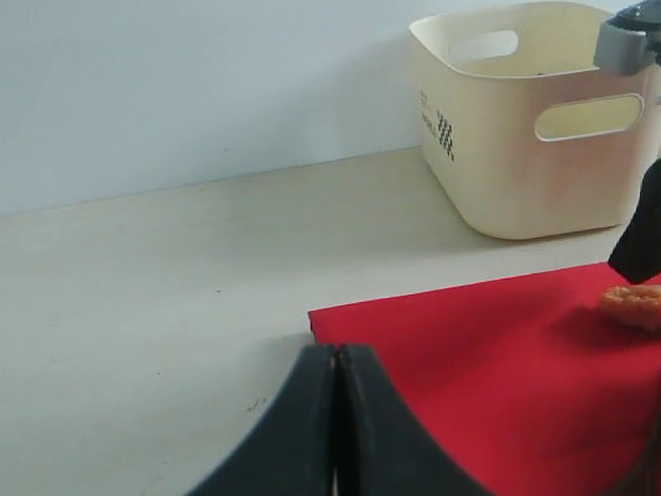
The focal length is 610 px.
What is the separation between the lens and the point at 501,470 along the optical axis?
1.045 ft

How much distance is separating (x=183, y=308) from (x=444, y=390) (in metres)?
0.223

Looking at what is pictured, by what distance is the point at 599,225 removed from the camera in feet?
1.684

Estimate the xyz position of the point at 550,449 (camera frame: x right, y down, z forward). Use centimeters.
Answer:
(11.5, 10.6, 32.6)

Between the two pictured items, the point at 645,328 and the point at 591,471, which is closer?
the point at 591,471

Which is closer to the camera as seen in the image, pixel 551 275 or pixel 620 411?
pixel 620 411

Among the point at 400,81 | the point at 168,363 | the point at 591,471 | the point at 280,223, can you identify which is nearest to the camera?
the point at 591,471

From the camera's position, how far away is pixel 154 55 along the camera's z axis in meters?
0.621

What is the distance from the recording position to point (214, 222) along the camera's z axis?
2.004 feet

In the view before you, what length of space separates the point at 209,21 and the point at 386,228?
27.8 cm

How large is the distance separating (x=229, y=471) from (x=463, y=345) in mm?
342

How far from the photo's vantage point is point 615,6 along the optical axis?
0.671 metres

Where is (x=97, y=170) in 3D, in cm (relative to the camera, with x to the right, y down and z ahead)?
(-25.7, -8.6, 67.5)

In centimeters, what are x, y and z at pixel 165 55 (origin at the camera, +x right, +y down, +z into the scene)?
(-16.9, -19.8, 62.2)

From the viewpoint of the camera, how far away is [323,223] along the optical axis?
0.585 meters

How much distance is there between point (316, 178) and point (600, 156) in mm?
302

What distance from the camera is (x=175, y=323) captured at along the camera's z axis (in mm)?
471

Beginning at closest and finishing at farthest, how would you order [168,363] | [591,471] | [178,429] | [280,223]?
[591,471], [178,429], [168,363], [280,223]

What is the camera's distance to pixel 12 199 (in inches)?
26.64

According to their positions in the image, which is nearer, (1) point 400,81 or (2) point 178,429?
(2) point 178,429

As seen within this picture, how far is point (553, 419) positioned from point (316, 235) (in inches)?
11.14

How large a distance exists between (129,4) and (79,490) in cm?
44.9

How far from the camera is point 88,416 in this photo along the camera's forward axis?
1.304 ft
